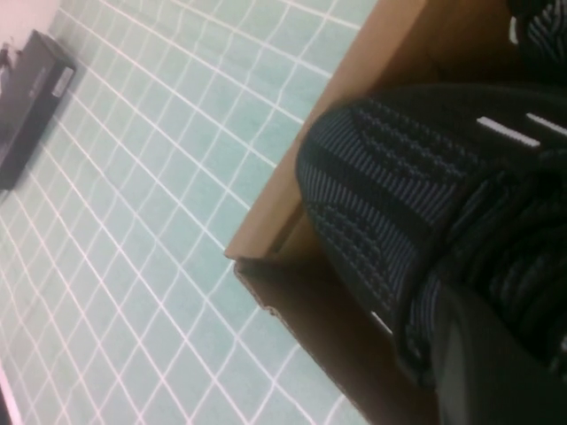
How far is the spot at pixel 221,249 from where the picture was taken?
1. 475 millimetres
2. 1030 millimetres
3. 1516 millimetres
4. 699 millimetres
1. 475 millimetres
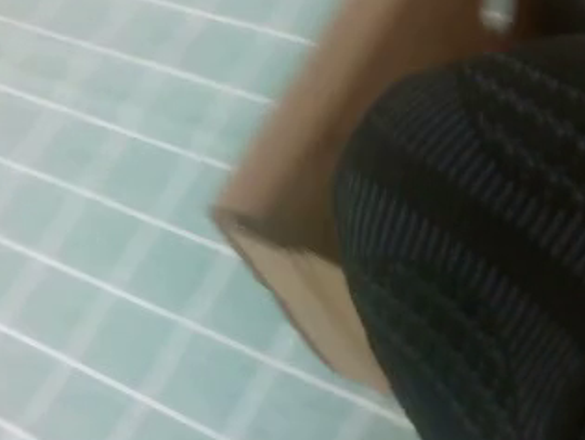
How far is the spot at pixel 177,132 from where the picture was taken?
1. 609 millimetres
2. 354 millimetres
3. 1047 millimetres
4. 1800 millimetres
1. 609 millimetres
